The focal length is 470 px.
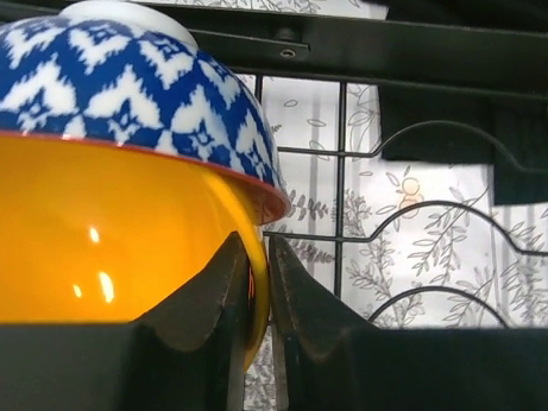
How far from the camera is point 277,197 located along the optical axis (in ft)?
0.412

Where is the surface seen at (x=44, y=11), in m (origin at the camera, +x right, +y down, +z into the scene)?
(-0.075, -0.064, 0.148)

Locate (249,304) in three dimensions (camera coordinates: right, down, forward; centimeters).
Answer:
(-0.7, 2.6, 12.5)

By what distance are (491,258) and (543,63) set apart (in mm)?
89

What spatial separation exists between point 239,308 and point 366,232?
11.9 centimetres

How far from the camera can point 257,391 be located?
0.681 feet

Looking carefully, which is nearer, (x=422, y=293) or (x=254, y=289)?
(x=254, y=289)

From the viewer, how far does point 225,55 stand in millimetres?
174

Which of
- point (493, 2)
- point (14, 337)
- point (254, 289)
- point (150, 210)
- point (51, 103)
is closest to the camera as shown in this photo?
point (14, 337)

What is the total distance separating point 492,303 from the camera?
0.707ft

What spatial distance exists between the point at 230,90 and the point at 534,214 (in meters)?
0.169

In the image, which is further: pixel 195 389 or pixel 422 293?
pixel 422 293

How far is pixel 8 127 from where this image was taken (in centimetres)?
9.1

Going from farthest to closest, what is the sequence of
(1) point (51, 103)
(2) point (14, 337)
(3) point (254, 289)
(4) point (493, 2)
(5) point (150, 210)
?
1. (4) point (493, 2)
2. (5) point (150, 210)
3. (3) point (254, 289)
4. (1) point (51, 103)
5. (2) point (14, 337)

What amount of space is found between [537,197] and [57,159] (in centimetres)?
20.4

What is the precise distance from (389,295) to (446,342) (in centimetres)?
18.7

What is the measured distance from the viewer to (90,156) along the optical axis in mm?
146

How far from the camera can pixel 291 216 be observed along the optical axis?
0.214 metres

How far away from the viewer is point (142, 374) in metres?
0.040

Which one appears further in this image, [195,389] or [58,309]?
[58,309]

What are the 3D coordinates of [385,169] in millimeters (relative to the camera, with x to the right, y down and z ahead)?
(52, -17, 218)

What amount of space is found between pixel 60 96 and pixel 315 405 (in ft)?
0.260

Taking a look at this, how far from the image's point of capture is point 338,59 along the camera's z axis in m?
0.178
